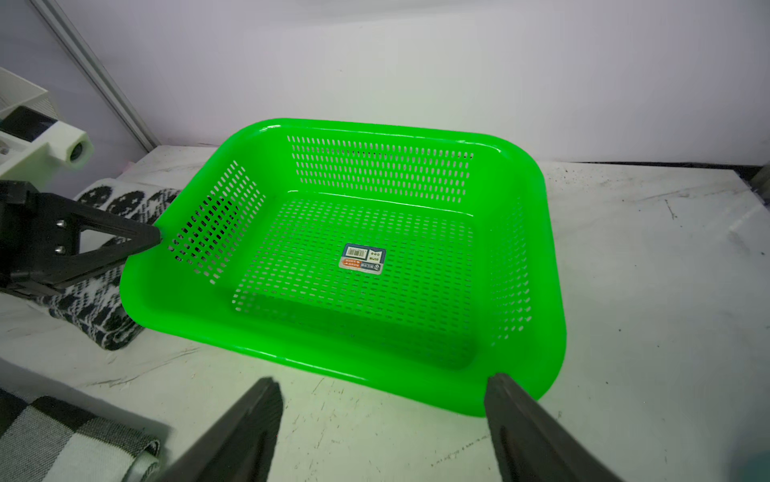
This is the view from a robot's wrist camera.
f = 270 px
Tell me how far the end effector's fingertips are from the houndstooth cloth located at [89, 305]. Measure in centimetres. 41.9
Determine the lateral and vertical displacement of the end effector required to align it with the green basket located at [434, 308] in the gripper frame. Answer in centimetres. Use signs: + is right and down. +5.9, +11.4
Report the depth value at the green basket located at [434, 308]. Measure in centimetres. 30.3
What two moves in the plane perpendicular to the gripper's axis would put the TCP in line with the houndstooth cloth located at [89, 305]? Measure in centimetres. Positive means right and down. -35.2, +12.5
